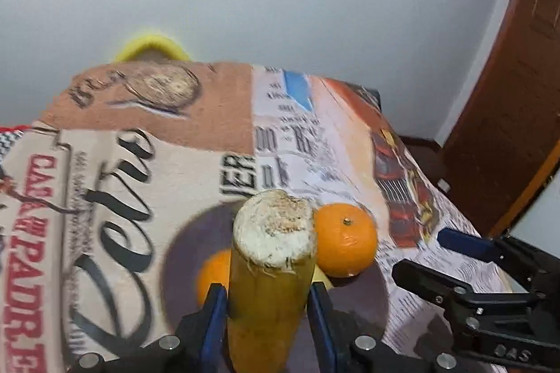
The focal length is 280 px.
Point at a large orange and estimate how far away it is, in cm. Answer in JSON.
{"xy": [347, 233], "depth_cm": 21.8}
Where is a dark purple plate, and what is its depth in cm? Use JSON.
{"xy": [364, 296], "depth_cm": 23.0}
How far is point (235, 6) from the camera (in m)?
0.90
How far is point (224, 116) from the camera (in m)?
0.39
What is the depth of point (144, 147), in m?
0.29
